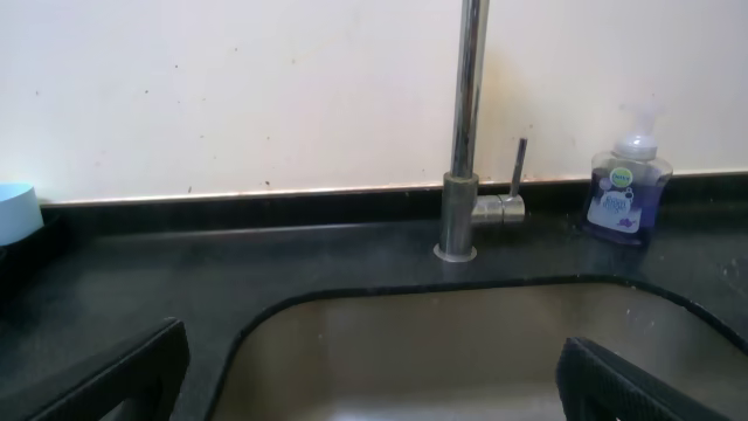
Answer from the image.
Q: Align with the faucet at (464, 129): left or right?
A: right
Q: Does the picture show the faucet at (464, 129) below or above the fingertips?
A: above
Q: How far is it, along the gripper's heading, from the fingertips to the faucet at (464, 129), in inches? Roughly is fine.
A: 13
